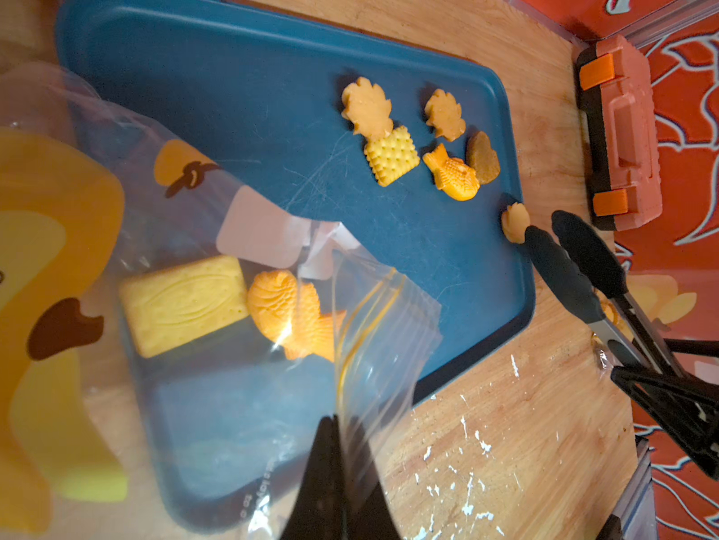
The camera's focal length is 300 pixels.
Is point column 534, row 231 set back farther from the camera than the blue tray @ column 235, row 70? yes
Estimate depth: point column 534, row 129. About 40.8 cm.
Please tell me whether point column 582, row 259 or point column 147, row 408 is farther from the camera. Point column 582, row 259 is the farther one.
